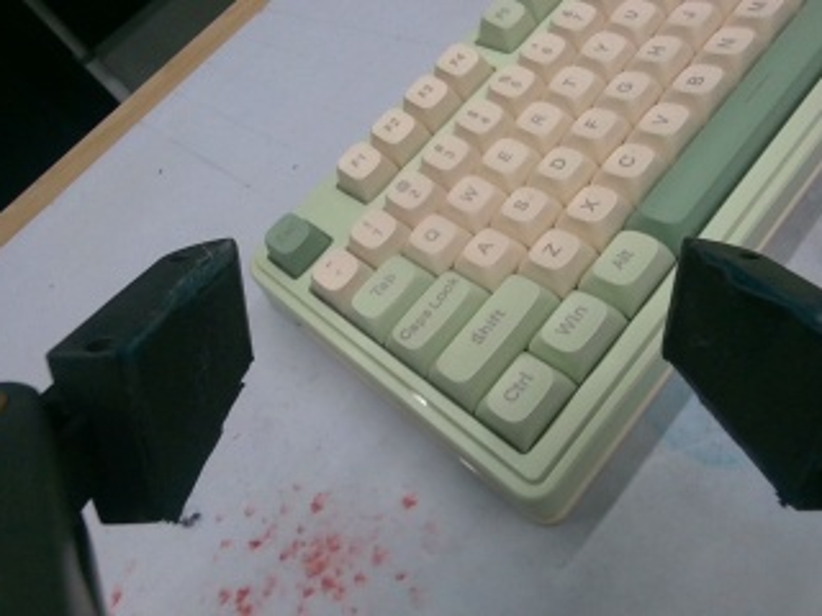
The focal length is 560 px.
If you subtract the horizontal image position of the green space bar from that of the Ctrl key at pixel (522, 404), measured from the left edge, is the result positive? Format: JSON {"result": "no"}
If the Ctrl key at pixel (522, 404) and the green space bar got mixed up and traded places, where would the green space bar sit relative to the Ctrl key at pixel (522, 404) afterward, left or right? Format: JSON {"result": "left"}
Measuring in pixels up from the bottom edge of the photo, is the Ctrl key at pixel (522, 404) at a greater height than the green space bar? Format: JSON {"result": "no"}
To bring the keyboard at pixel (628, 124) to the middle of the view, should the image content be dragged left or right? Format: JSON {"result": "left"}
